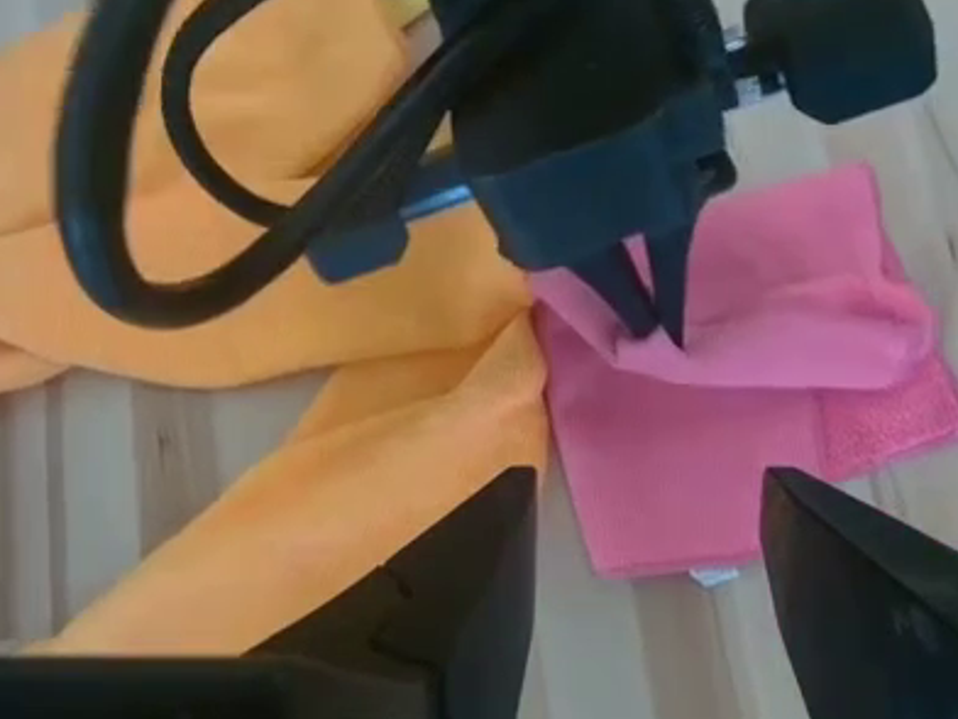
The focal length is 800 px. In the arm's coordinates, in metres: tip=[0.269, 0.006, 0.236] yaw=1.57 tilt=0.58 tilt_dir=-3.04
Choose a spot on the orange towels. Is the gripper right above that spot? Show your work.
Orange towels: at (282, 355)
Going straight down, the gripper lands at: (632, 522)
Gap right in the picture ≈ -0.162 m
Gap up in the picture ≈ 0.075 m
Picture right, in the arm's axes = (cos(yaw), sin(yaw)) = (cos(1.57), sin(1.57)) = (0.001, 1.000)
Picture up, in the arm's axes = (-sin(yaw), cos(yaw)) = (-1.000, 0.001)
Move = gap right · picture right + gap up · picture up = -0.162 · (0.001, 1.000) + 0.075 · (-1.000, 0.001) = (-0.075, -0.162) m
Target = tip + move = (0.269, 0.006) + (-0.075, -0.162) = (0.194, -0.156) m
Distance to move = √((-0.075)² + (-0.162)²) = 0.179 m
Lined up (within 0.02 m)? 0.179 ≥ 0.02, so no
